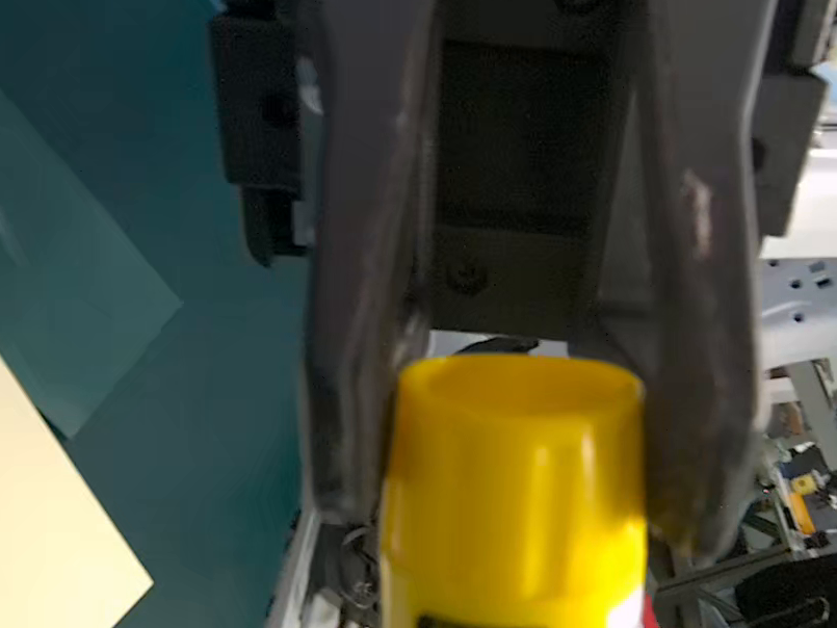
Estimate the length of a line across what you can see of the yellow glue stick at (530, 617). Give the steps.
Real size ≈ 2.4 cm
Opposite edges: (382, 617), (640, 618)
Size in pixels = √((640 - 382)² + (618 - 617)²) = 258 px
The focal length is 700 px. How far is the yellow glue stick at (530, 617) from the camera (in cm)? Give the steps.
Distance from the camera = focal length × real size / size in pixels = 700 × 2.4 / 258 = 6.5 cm
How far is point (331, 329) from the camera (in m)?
0.063
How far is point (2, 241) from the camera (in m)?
0.308
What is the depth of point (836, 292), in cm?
38.7
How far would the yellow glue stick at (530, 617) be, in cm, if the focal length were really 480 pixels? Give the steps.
Distance from the camera = focal length × real size / size in pixels = 480 × 2.4 / 258 = 4.5 cm
